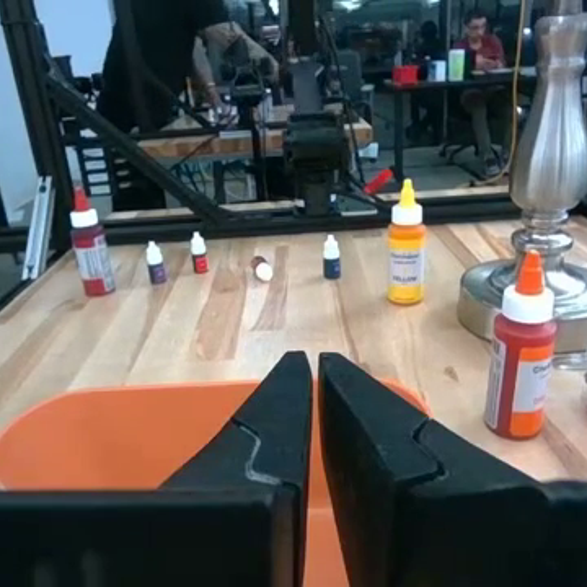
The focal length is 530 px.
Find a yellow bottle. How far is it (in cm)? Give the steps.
Pixel: (406, 229)
Edge pixels: (406, 180), (406, 304)
Size in pixels = 304 - 180 = 124 px
Physical size ≈ 11.8 cm
Depth = focal length × physical size / size in pixels = 530 × 11.8 / 124 = 50.4 cm
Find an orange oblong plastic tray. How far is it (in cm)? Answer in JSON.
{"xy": [75, 447], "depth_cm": 27.8}
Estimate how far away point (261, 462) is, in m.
0.064
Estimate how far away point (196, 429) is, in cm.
27.9
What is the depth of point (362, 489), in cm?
7.9
